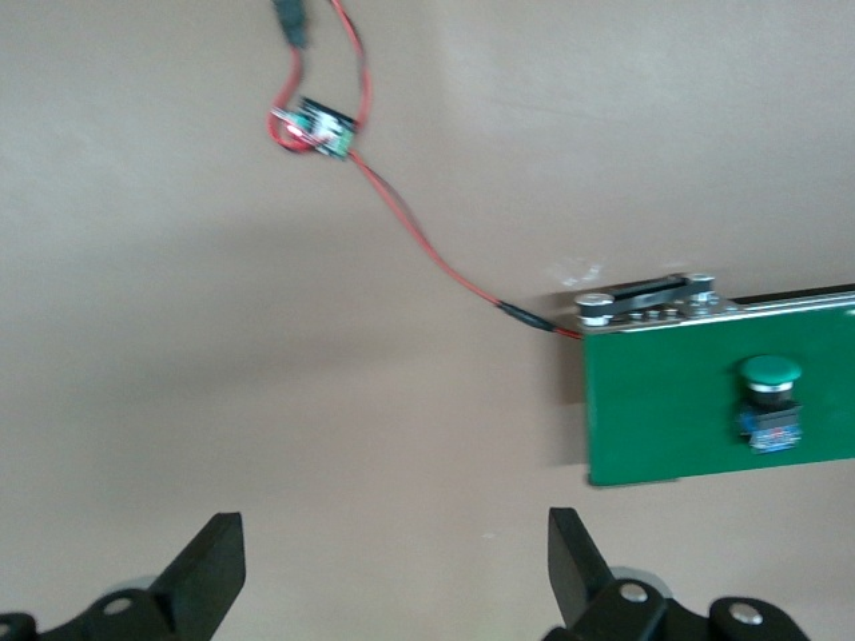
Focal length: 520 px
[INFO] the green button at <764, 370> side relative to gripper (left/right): right
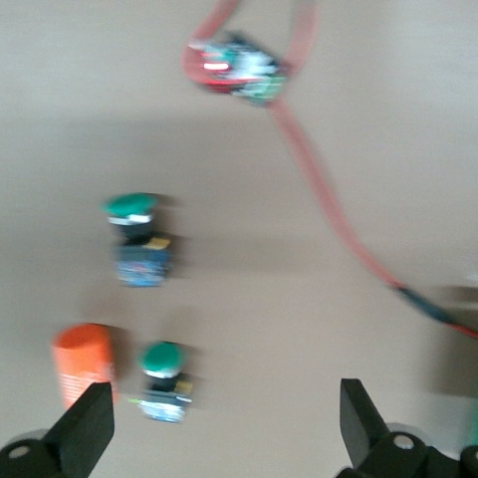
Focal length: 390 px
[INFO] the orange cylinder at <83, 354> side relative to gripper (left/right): left
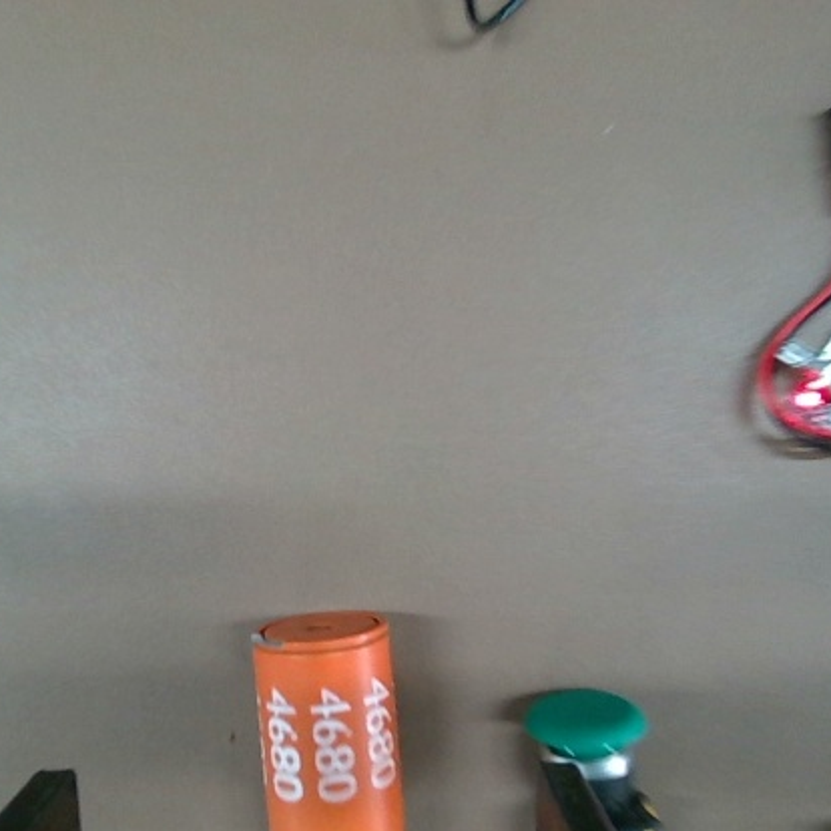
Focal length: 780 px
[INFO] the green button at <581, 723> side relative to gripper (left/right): right
